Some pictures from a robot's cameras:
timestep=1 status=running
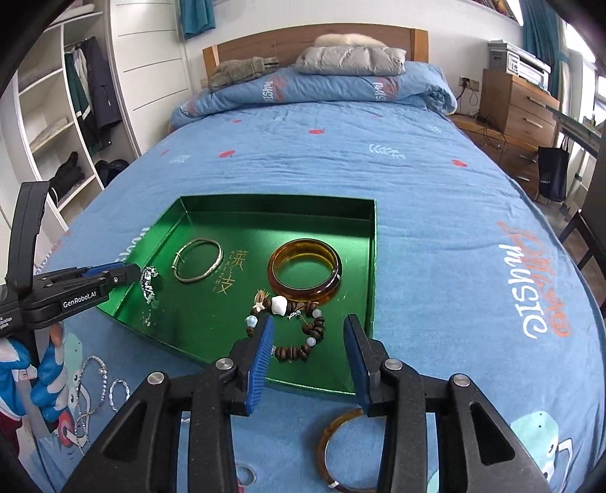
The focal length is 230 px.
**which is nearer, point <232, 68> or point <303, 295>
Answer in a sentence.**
Comparing how far point <232, 68> and point <303, 295> are from the camera, the nearer is point <303, 295>.

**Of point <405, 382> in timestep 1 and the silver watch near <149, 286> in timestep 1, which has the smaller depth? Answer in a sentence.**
Of point <405, 382> in timestep 1 and the silver watch near <149, 286> in timestep 1, nearest the camera position is point <405, 382> in timestep 1.

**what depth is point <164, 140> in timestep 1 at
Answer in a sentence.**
Measured from the camera, point <164, 140> in timestep 1 is 888 millimeters away.

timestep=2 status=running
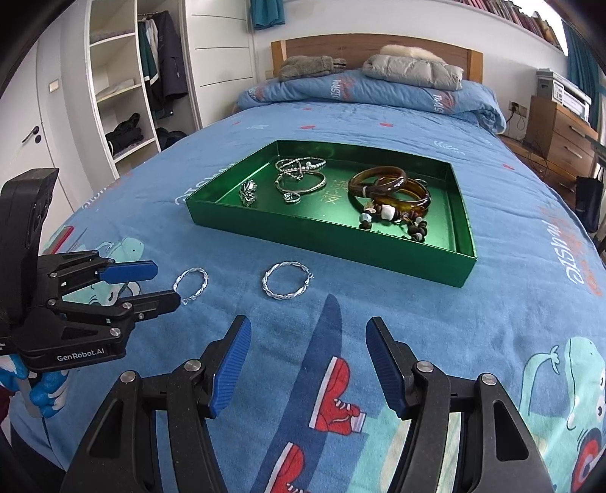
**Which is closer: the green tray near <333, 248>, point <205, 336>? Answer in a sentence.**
Between the green tray near <333, 248> and point <205, 336>, the lens is nearest to point <205, 336>.

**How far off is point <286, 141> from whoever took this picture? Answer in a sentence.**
In camera coordinates, point <286, 141> has a depth of 373 millimeters.

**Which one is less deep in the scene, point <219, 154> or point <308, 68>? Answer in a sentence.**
Between point <219, 154> and point <308, 68>, the one that comes first in depth is point <219, 154>.

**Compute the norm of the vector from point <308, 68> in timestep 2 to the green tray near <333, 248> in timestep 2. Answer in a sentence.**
The actual distance between point <308, 68> in timestep 2 and the green tray near <333, 248> in timestep 2 is close to 1334 millimeters.

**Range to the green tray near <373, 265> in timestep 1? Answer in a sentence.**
The green tray near <373, 265> in timestep 1 lies at roughly 211 millimeters from the camera.

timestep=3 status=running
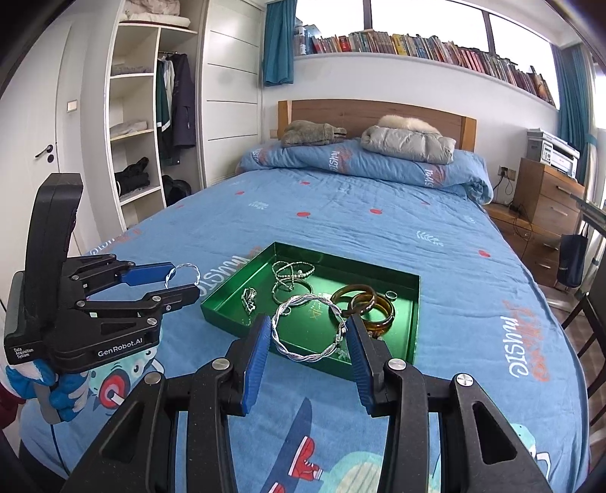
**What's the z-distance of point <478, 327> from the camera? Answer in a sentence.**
In this image, the depth of point <478, 327> is roughly 309 millimeters.

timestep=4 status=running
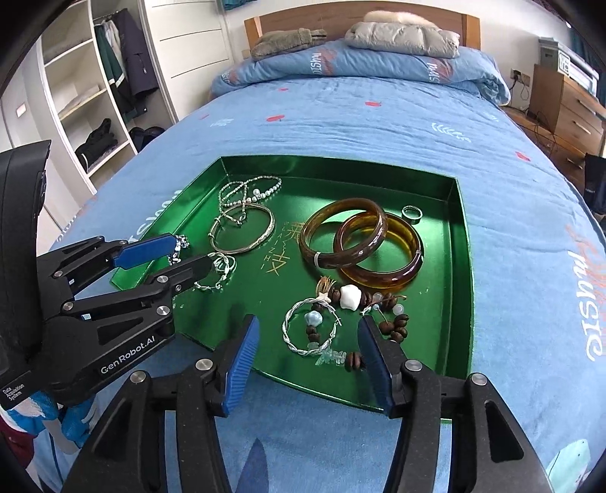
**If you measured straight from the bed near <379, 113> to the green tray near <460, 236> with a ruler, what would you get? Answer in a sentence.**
Measured in 3D, the distance from the bed near <379, 113> to the green tray near <460, 236> is 407 millimeters.

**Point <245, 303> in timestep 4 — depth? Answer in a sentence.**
The distance from the camera to point <245, 303> in timestep 4 is 176 millimeters.

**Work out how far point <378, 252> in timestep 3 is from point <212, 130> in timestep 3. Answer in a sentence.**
The vector from point <378, 252> in timestep 3 to point <212, 130> in timestep 3 has a length of 1483 millimeters.

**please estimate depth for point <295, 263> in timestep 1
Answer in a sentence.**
From the lens, point <295, 263> in timestep 1 is about 251 millimeters away.

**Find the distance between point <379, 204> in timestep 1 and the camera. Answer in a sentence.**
Along the camera's viewing axis, point <379, 204> in timestep 1 is 322 millimeters out.

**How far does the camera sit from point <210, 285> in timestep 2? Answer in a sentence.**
The depth of point <210, 285> in timestep 2 is 194 millimeters.

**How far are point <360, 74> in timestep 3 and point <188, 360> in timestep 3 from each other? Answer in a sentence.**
Point <360, 74> in timestep 3 and point <188, 360> in timestep 3 are 1956 millimeters apart.

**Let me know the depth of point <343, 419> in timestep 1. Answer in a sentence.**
The estimated depth of point <343, 419> in timestep 1 from the camera is 141 millimeters.

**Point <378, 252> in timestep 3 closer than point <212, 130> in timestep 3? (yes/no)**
Yes.

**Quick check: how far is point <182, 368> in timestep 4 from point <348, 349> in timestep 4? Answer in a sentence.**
As the crow flies, point <182, 368> in timestep 4 to point <348, 349> in timestep 4 is 126 millimeters.

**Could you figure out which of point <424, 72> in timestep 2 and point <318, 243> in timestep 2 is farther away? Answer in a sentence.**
Of point <424, 72> in timestep 2 and point <318, 243> in timestep 2, the more distant from the viewpoint is point <424, 72> in timestep 2.

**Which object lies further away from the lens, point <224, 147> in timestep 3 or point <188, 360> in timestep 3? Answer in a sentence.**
Comparing how far point <224, 147> in timestep 3 and point <188, 360> in timestep 3 are from the camera, the farther is point <224, 147> in timestep 3.

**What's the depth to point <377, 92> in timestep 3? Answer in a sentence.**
In camera coordinates, point <377, 92> in timestep 3 has a depth of 1366 millimeters.

